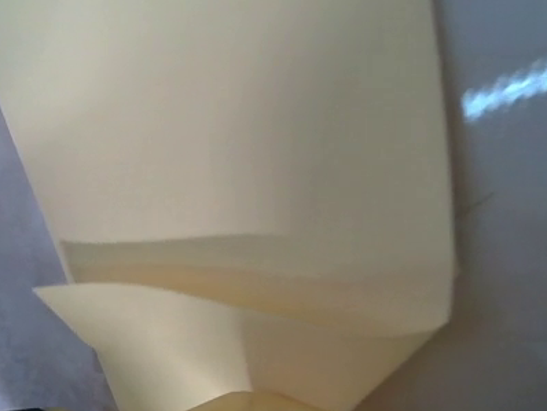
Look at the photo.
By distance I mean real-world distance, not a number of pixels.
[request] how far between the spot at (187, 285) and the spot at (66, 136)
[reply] 40 mm
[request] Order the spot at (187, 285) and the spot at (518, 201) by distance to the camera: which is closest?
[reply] The spot at (518, 201)
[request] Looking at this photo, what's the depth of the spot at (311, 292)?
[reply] 84 mm
